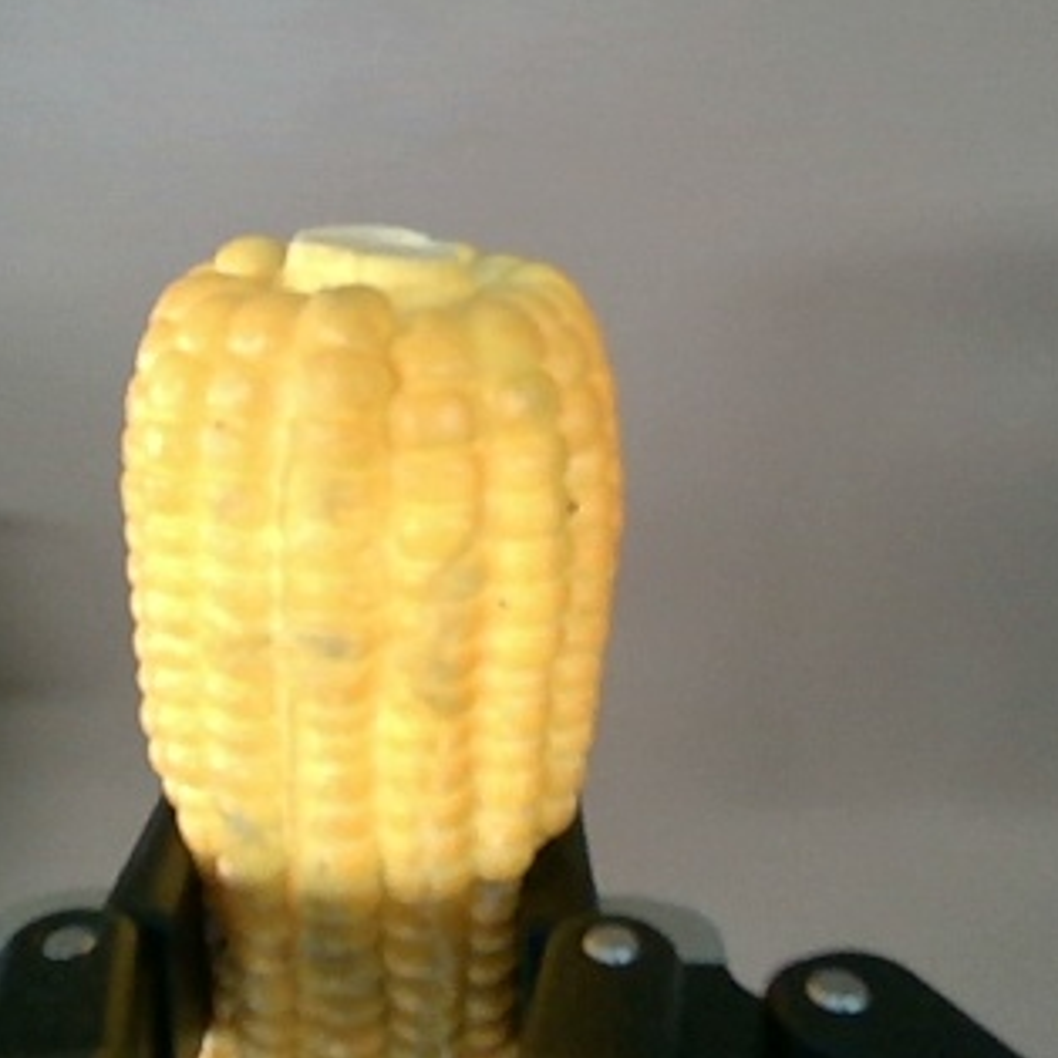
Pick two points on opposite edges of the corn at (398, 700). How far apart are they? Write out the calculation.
Physical size ≈ 4.5 cm
Edges: (143, 700), (598, 700)
Apparent size = 598 − 143 = 455 px
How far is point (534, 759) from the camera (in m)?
0.126
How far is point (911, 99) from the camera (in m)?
0.379
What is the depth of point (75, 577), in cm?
46.3
